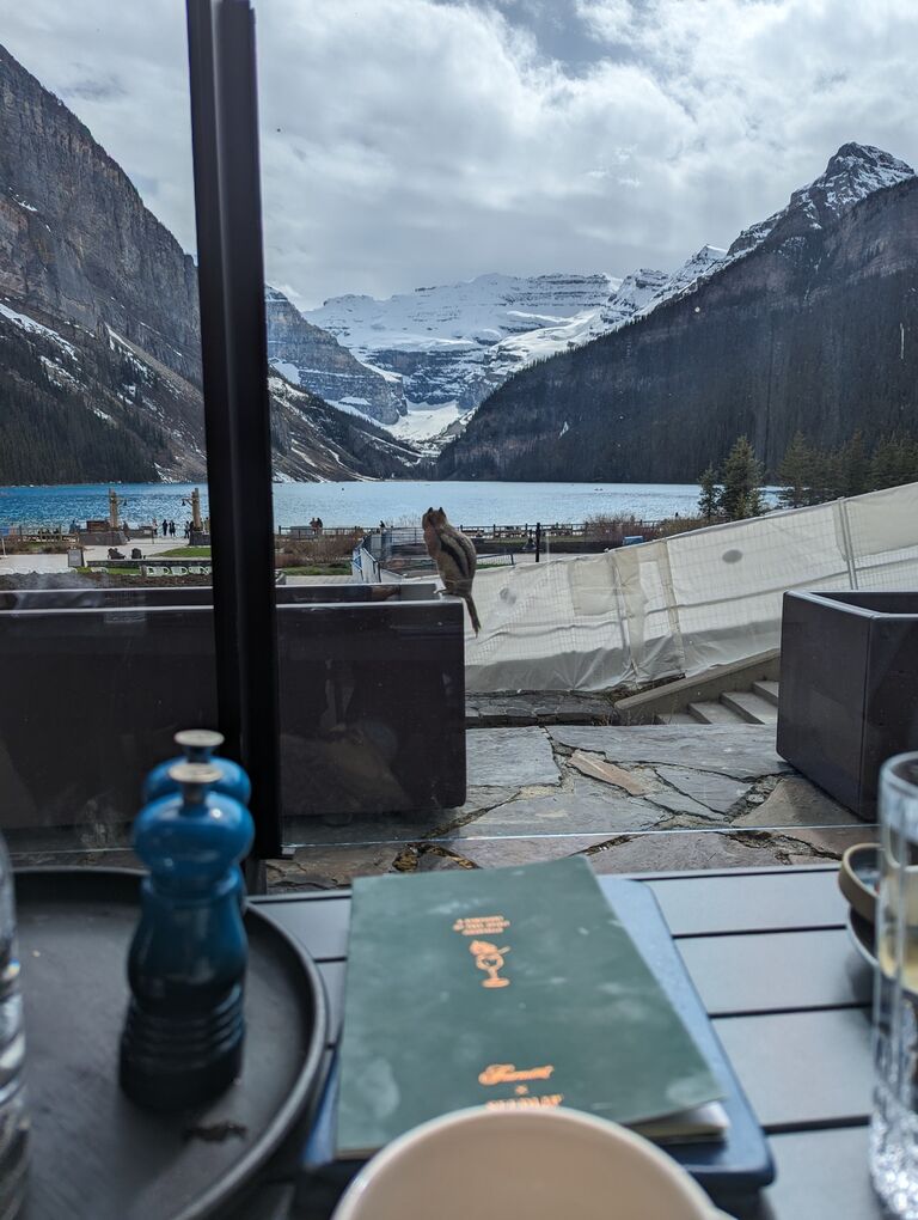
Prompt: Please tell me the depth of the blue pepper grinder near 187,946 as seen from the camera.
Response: approx. 15.9 inches

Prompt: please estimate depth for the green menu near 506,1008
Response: approx. 17.1 inches

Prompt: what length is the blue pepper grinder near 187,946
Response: approx. 5.3 inches

